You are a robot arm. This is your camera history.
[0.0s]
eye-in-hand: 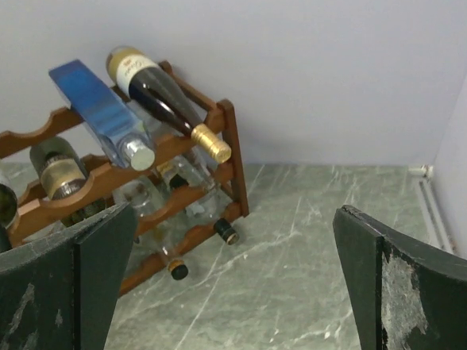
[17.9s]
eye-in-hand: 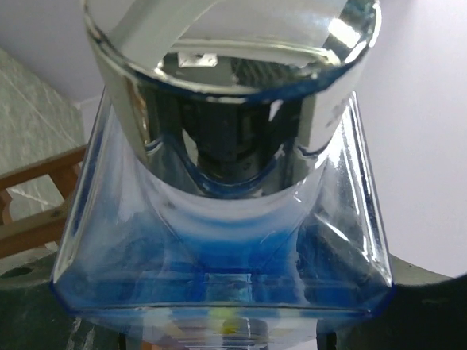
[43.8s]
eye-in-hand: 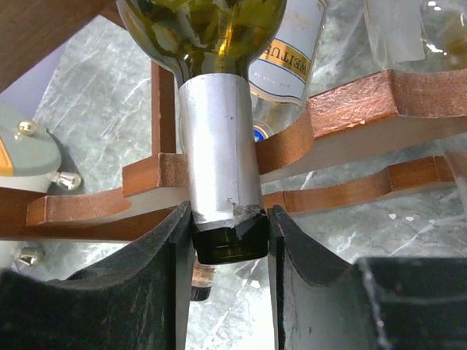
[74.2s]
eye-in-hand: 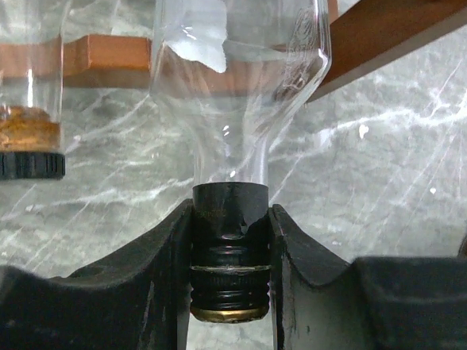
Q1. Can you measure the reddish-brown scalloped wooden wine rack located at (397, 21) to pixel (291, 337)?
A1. 4.9 inches

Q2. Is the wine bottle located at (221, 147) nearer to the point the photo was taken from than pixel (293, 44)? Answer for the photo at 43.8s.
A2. yes

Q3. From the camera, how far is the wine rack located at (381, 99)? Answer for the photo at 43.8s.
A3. 3.8 inches

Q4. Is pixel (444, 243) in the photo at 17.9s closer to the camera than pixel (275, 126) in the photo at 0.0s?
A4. yes

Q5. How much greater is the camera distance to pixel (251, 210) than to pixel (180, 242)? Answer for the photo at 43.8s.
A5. 0.8 inches

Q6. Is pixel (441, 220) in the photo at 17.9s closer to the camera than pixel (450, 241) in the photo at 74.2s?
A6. no

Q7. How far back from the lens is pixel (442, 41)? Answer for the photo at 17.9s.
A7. 29.1 inches

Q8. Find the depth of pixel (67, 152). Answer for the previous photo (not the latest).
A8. 19.9 inches

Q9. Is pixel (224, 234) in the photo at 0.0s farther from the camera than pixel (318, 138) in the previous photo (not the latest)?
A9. yes

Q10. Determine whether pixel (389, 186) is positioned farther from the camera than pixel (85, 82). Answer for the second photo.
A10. no

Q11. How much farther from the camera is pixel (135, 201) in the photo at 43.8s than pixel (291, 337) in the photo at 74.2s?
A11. 3.5 inches

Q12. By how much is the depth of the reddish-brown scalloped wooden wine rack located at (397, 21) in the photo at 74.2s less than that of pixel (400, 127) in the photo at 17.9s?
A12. 22.2 inches

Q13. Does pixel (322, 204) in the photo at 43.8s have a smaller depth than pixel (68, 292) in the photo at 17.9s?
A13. no

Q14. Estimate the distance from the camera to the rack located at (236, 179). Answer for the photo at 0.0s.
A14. 25.2 inches

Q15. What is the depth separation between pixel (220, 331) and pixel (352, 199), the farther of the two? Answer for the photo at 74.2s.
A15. 1.3 inches

